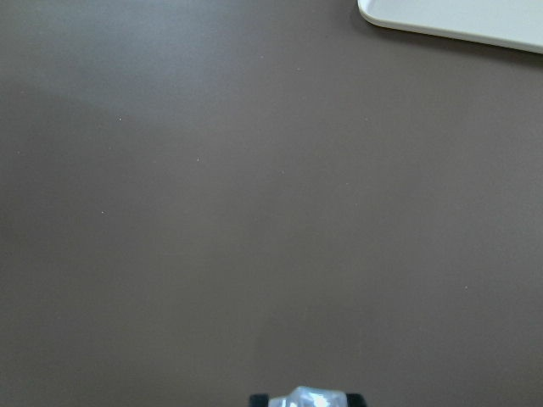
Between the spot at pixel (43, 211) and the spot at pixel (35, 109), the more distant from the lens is the spot at pixel (35, 109).
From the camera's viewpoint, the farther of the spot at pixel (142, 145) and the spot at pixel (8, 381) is the spot at pixel (142, 145).
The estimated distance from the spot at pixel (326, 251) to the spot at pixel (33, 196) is 294 millimeters.
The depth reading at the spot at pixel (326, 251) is 307 millimeters.
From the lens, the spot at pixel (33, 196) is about 389 millimeters away.
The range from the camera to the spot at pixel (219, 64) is 423 millimeters.
